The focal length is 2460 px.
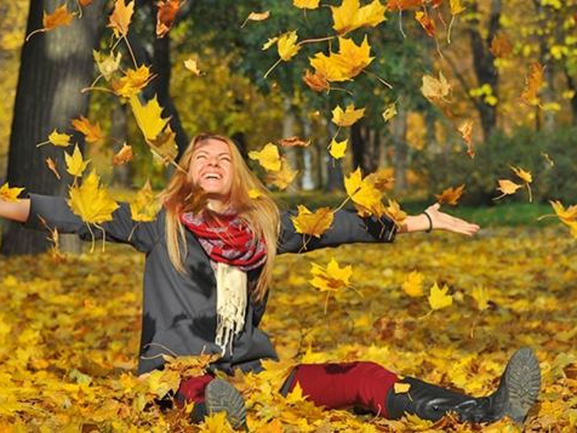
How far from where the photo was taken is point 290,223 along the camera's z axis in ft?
32.5

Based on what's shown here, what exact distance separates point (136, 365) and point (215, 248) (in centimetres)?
255

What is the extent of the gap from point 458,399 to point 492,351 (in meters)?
4.38

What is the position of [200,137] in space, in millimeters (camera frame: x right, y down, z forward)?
(-349, -313, 9747)

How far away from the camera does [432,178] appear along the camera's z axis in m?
49.1

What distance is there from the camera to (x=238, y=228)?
9.54 meters

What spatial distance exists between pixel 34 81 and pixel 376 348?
11.4 meters

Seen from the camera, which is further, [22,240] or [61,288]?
[22,240]

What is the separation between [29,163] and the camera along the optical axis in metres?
23.4

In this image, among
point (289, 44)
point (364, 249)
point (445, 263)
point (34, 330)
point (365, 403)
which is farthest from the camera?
point (364, 249)

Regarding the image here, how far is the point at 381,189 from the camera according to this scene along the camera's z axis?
853 cm

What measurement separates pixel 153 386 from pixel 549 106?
21643mm

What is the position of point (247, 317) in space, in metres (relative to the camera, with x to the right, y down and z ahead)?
(-0.16, 0.40, 9.78)

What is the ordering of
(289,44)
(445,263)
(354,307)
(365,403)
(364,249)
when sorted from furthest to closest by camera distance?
(364,249), (445,263), (354,307), (365,403), (289,44)

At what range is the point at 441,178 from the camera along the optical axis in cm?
4828

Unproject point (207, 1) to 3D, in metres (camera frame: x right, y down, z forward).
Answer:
(-1.21, -3.22, 36.93)

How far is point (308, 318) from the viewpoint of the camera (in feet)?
53.5

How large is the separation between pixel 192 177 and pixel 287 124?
70416mm

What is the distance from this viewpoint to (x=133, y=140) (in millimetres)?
58470

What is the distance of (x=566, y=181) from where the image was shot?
4414cm

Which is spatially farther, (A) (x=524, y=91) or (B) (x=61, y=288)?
(B) (x=61, y=288)

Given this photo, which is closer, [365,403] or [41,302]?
[365,403]

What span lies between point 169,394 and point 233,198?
0.81 m
